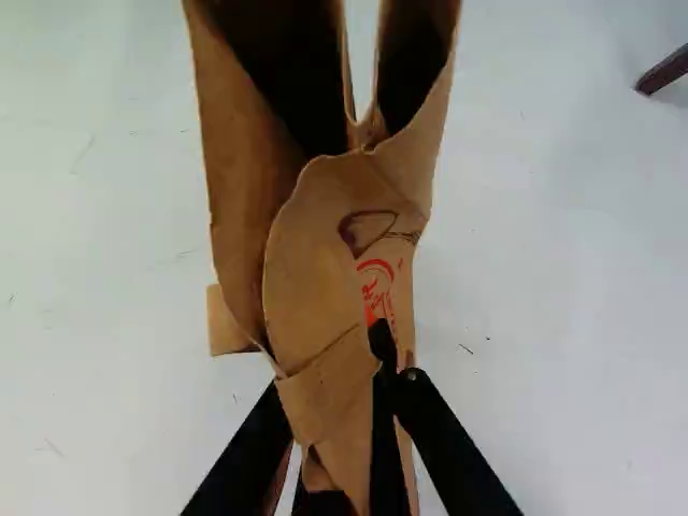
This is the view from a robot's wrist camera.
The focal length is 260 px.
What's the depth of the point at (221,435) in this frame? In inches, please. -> 17.5 in
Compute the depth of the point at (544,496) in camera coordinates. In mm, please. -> 437 mm
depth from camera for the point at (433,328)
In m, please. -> 0.452 m
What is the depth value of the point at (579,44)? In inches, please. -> 18.8 in
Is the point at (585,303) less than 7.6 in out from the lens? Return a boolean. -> false
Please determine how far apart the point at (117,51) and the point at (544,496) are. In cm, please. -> 114.7 cm
